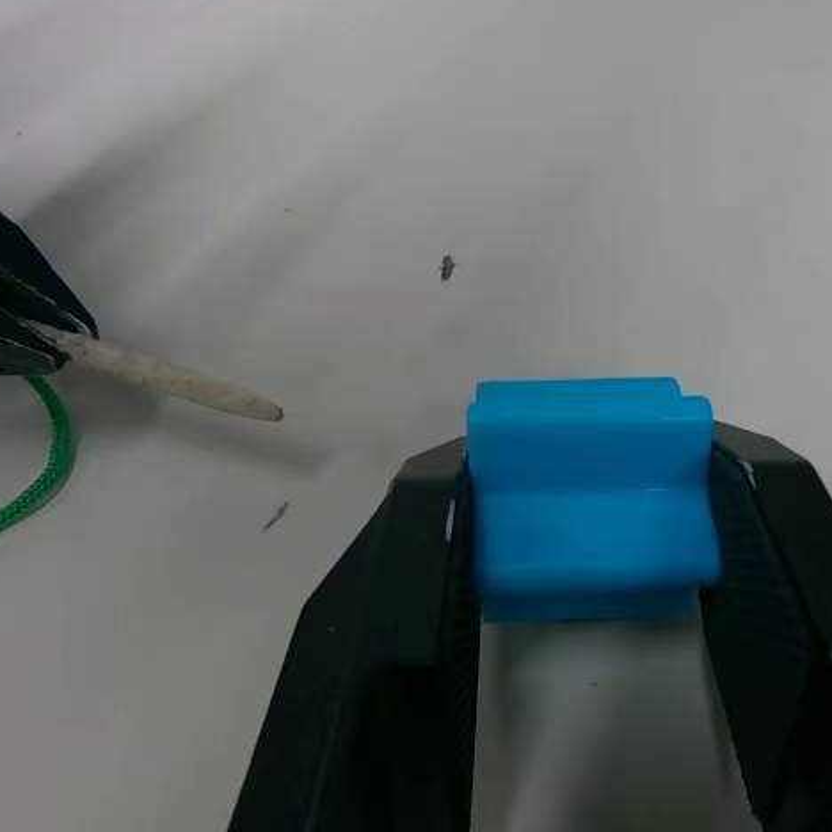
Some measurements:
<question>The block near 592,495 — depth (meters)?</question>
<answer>Approx. 0.084 meters.</answer>
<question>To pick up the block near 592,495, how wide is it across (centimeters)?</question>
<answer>Approx. 2.8 centimeters.</answer>
